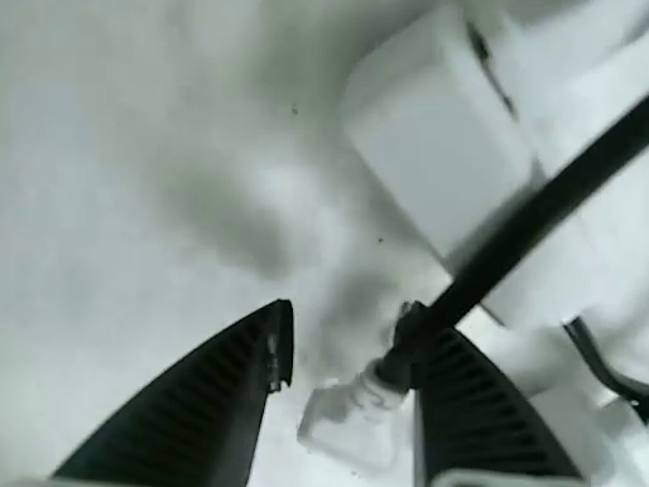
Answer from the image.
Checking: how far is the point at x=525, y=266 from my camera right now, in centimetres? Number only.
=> 9.2
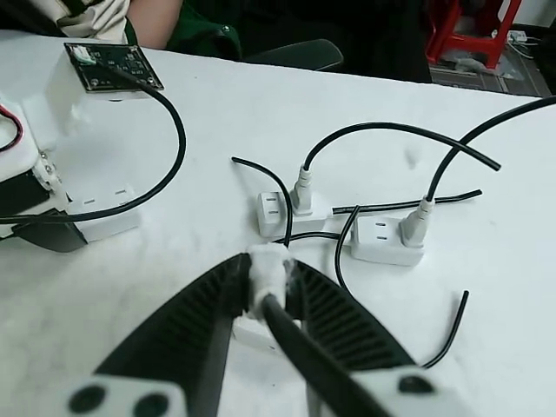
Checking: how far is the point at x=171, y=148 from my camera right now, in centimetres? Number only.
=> 34.6
